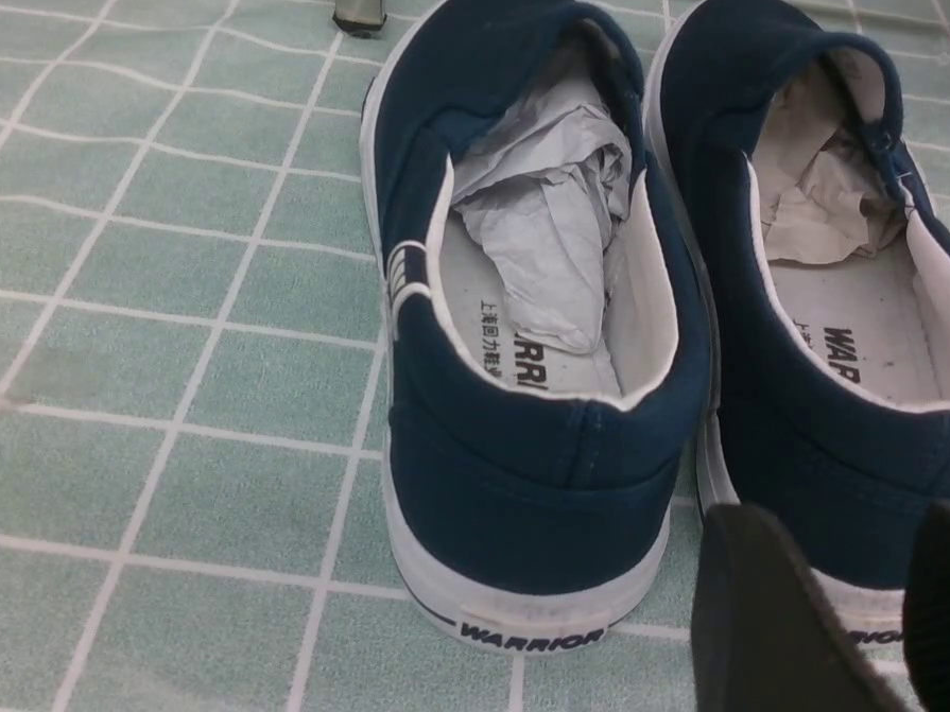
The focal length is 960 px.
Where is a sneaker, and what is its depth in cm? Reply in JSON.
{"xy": [539, 429], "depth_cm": 18.3}
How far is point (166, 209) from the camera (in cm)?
33.5
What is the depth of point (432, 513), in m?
0.206
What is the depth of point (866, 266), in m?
0.289
